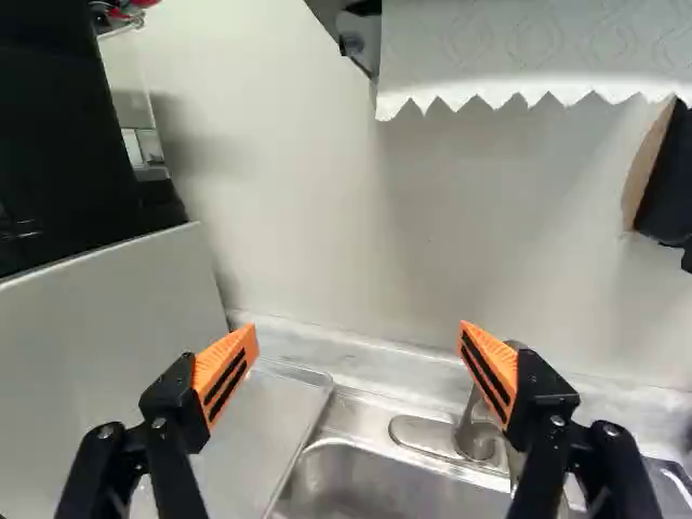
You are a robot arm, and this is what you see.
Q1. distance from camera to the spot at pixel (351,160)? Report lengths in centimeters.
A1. 38.9

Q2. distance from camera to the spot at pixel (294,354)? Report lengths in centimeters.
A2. 55.0

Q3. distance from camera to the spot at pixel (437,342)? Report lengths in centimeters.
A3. 47.4

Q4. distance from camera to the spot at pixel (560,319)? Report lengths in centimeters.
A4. 39.3

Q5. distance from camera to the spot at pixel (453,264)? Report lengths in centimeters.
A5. 40.8

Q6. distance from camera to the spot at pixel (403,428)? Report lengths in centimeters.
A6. 43.0

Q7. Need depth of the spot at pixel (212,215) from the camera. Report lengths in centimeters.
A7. 50.7

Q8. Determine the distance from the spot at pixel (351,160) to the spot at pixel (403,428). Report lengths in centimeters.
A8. 44.2

